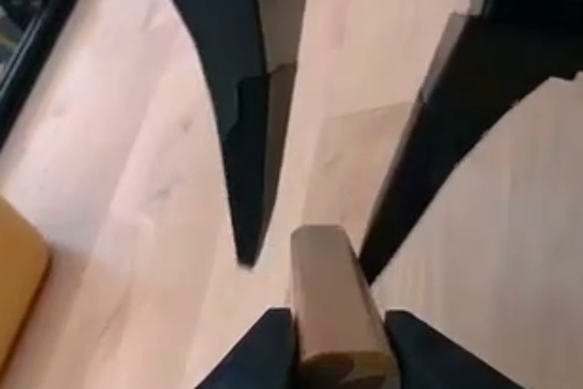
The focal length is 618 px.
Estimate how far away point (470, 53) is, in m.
0.119
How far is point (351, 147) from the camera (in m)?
0.301
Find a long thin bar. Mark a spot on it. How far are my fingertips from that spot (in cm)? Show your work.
Where the fingertips would meet: pixel (337, 350), depth ≈ 11.0 cm
Long thin bar: pixel (336, 350), depth ≈ 8.7 cm
Ahead = object depth - fingertip depth = 8.7 - 11.0 = -2.3 cm
Right of the fingertips ≈ -0.2 cm
Down from the fingertips ≈ -0.4 cm
Distance = sqrt(ahead^2 + right^2 + down^2) = sqrt((-2.3)^2 + (-0.2)^2 + (-0.4)^2) = 2.3 cm
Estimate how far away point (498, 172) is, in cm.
25.2
